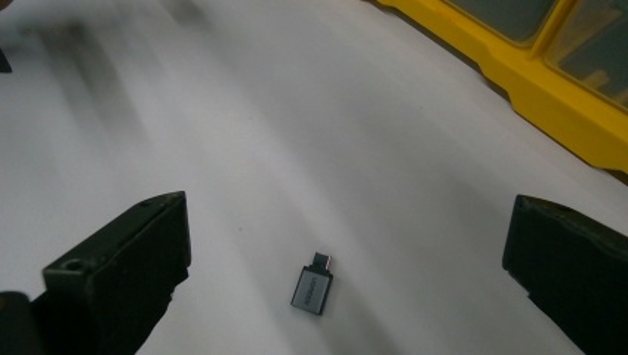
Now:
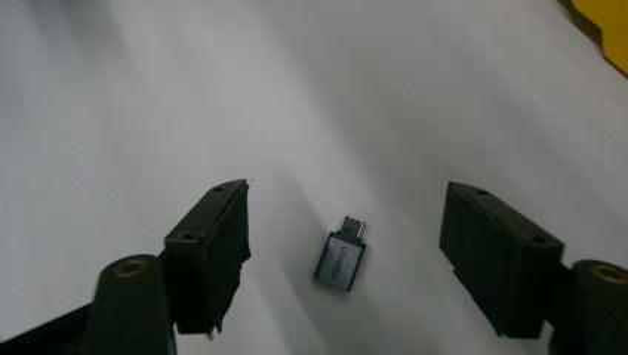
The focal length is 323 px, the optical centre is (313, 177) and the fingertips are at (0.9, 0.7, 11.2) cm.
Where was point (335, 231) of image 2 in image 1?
[307, 265]
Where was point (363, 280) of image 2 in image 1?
[334, 306]
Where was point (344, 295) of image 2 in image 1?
[317, 319]
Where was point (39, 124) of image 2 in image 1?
[64, 194]
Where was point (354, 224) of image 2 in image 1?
[323, 258]
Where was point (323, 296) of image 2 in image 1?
[299, 321]
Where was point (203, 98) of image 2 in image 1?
[200, 165]
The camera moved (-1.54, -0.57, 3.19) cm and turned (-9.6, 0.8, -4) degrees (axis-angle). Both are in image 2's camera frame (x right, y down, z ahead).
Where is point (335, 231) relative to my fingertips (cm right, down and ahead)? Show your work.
In image 1: (307, 265)
Lens distortion: small
Without the rotation = (307, 265) rotated by (9.6, -0.8, 4) degrees = (299, 208)
Shift in x = 299 - 335 = -36 px
Pixels from centre = 299 - 313 = -14 px
Depth = (focal length * move right - pixels from centre * move ahead) / shift = (323 * (-1.54) - (-14) * 3.19) / (-36) = (-497.42 - (-44.66)) / (-36) = -452.76 / (-36) = 12.6 cm
Right of the camera = (x - centre x) * depth / focal length = (335 - 313) * 12.6 / 323 = 0.9 cm
Down from the camera = (y - centre y) * depth / focal length = (231 - 177) * 12.6 / 323 = 2.1 cm
From the fingertips = (right, down, depth) - fingertips = (0.9, 2.1, 12.6) - (0.9, 0.7, 11.2) = (0.0, 1.4, 1.4) cm
Is that point where the fingertips would close? no
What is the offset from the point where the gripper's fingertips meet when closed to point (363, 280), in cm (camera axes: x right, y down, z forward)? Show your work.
In image 1: (334, 306)
Lens distortion: small
Without the rotation = (334, 306) rotated by (9.6, -0.8, 4) degrees = (322, 248)
Shift in x = 322 - 363 = -41 px
Pixels from centre = 322 - 313 = 9 px
Depth = (focal length * move right - pixels from centre * move ahead) / shift = (323 * (-1.54) - 9 * 3.19) / (-41) = (-497.42 - 28.71) / (-41) = -526.13 / (-41) = 12.8 cm
Right of the camera = (x - centre x) * depth / focal length = (363 - 313) * 12.8 / 323 = 2.0 cm
Down from the camera = (y - centre y) * depth / focal length = (280 - 177) * 12.8 / 323 = 4.1 cm
From the fingertips = (right, down, depth) - fingertips = (2.0, 4.1, 12.8) - (0.9, 0.7, 11.2) = (1.1, 3.4, 1.6) cm
Is that point where the fingertips would close? no
